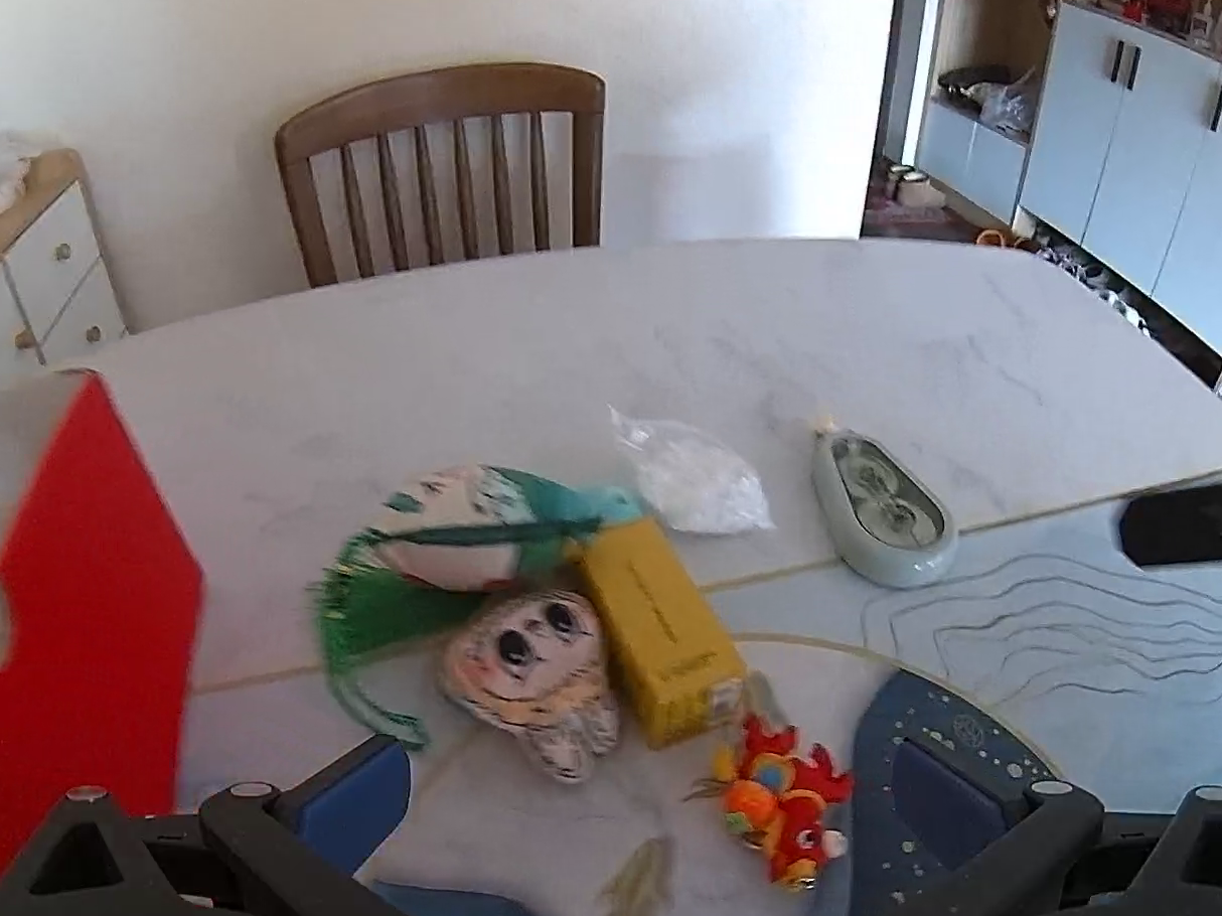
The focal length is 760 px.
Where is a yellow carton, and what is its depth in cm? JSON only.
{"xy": [661, 626], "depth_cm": 23.2}
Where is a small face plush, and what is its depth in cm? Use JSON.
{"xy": [530, 676], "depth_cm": 21.5}
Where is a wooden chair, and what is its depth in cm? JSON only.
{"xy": [445, 173], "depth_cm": 94.5}
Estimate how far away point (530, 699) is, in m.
0.21
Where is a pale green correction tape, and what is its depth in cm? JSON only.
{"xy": [883, 520], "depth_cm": 29.5}
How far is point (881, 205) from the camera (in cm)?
249.3
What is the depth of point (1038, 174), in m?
2.06
